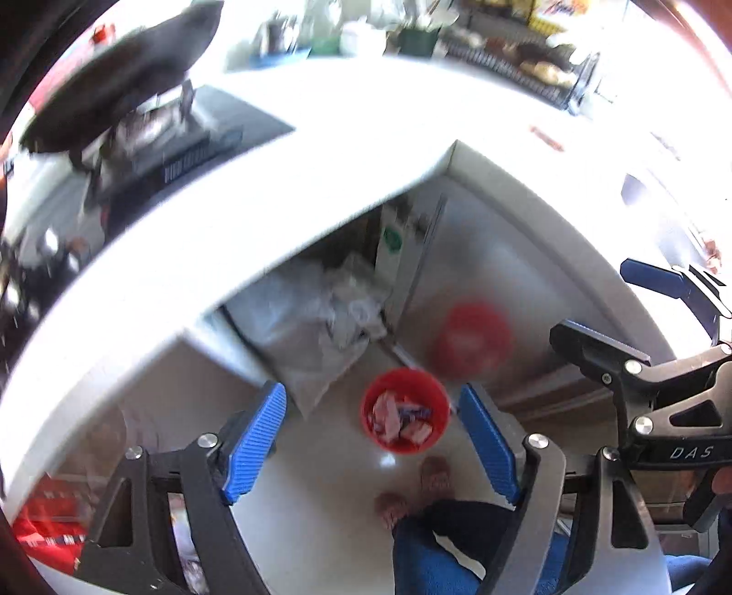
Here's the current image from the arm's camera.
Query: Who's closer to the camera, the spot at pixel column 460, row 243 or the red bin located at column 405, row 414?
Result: The spot at pixel column 460, row 243 is nearer.
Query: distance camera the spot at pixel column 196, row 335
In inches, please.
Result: Depth: 9.0 in.
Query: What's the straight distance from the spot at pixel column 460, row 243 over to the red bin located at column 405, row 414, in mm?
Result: roughly 556 mm
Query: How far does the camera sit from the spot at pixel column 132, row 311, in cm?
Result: 13.2 cm or so.
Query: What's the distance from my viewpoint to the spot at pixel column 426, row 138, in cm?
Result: The depth is 22.5 cm.
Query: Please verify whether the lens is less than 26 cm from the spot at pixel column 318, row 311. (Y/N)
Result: N.
